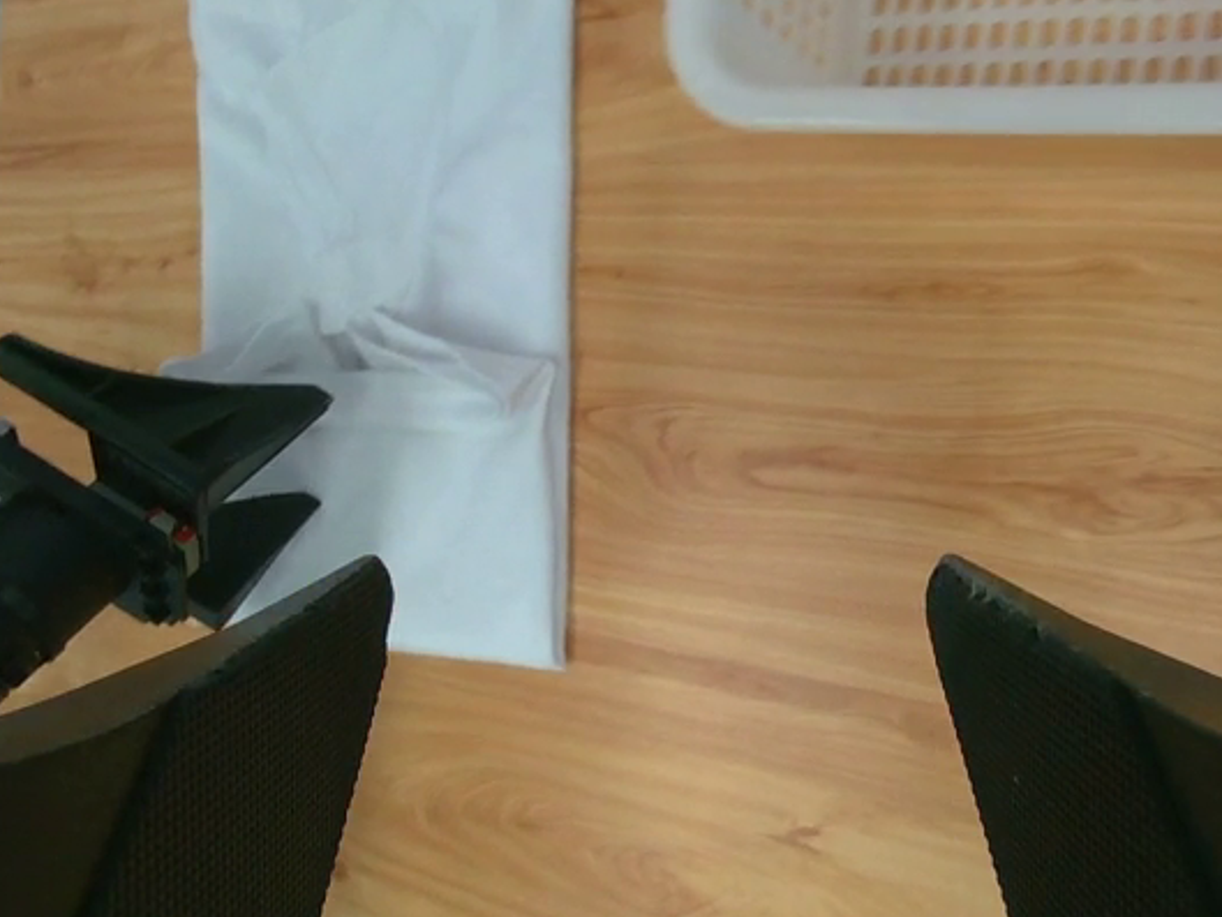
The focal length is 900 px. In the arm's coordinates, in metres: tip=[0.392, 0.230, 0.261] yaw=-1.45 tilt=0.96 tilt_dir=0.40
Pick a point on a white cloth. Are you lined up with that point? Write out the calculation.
White cloth: pixel (386, 118)
Where the gripper would land if it went straight down: (884, 534)
Gap right in the image ≈ -0.247 m
Gap up in the image ≈ 0.212 m
Image right, in the arm's axes = (cos(yaw), sin(yaw)) = (cos(-1.45), sin(-1.45)) = (0.121, -0.993)
Image up, in the arm's axes = (-sin(yaw), cos(yaw)) = (0.993, 0.121)
Move = gap right × image right + gap up × image up = -0.247 × (0.121, -0.993) + 0.212 × (0.993, 0.121) = (0.181, 0.271) m
Target = tip + move = (0.392, 0.230) + (0.181, 0.271) = (0.573, 0.501) m
Length of the move = √(0.181² + 0.271²) = 0.326 m
Lined up (within 0.02 m)? 0.326 ≥ 0.02, so no
